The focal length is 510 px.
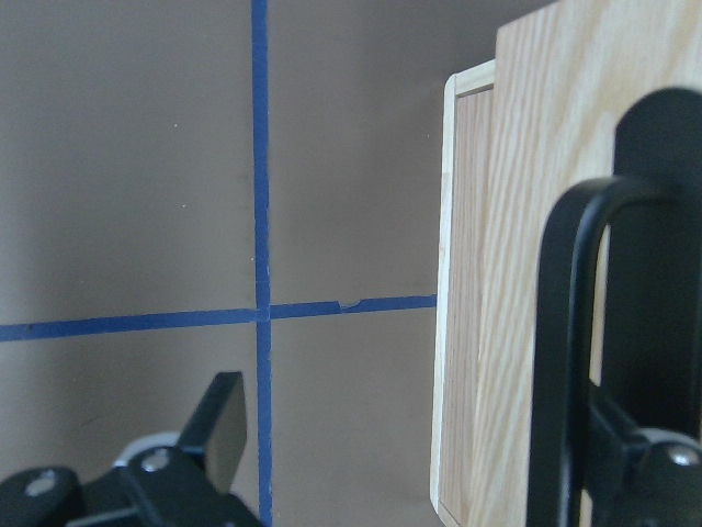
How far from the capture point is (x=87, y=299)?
0.310 meters

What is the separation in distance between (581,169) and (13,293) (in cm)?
30.7

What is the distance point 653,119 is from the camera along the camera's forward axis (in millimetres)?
141

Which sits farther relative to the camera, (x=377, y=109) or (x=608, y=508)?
(x=377, y=109)

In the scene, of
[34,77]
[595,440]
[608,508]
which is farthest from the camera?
[34,77]

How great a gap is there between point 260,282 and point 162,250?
0.064 metres

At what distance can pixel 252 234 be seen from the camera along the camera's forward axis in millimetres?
336

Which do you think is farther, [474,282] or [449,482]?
[449,482]

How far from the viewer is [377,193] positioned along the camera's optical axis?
36.0 centimetres

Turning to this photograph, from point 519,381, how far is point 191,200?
22.0 centimetres

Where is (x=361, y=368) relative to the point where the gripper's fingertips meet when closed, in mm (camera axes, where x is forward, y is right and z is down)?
(219, -10, 40)

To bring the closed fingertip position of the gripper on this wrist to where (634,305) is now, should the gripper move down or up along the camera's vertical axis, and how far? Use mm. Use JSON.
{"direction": "up", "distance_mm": 26}

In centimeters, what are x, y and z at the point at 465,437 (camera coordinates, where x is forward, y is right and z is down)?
(35.7, 7.3, 12.2)

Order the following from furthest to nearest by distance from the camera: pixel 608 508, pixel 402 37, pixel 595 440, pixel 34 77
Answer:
1. pixel 402 37
2. pixel 34 77
3. pixel 595 440
4. pixel 608 508

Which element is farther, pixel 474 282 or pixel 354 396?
pixel 354 396

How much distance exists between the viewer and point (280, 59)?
0.324m

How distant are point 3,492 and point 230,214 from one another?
0.249 m

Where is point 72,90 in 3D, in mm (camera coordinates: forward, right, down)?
(290, -163, -97)

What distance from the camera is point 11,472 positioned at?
12.25 inches

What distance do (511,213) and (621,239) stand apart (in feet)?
0.257

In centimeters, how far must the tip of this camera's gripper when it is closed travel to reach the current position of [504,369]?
8.9

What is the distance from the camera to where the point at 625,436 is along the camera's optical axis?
0.361ft

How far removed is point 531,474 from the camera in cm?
13.4

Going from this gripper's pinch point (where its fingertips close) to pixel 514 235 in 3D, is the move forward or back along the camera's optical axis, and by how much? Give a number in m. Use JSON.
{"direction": "forward", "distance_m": 0.062}

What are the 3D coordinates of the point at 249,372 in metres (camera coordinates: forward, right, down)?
(0.350, -0.075, 0.076)

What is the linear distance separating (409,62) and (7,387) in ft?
1.070

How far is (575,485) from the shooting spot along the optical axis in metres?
0.126
